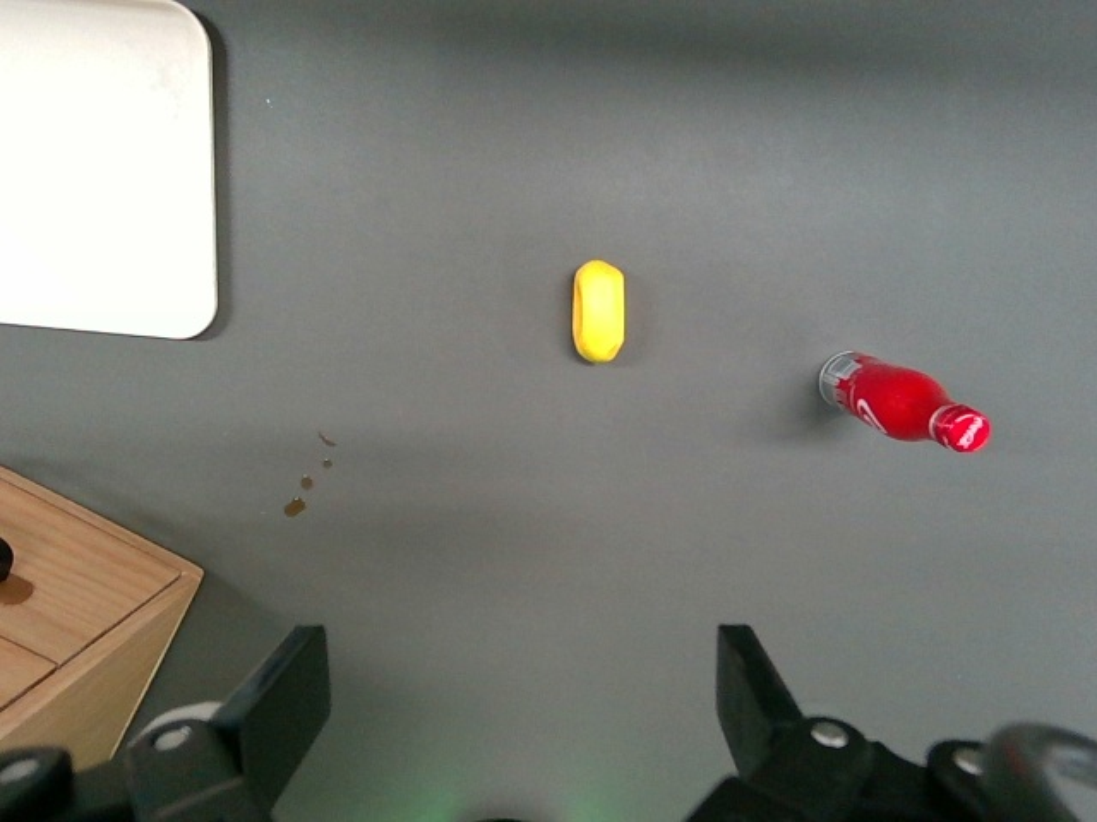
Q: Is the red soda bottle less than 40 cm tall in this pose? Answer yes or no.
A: Yes
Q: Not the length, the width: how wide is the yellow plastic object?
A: 4.1 cm
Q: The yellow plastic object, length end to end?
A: 8.1 cm
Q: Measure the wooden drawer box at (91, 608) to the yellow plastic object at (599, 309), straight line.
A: 46.2 cm
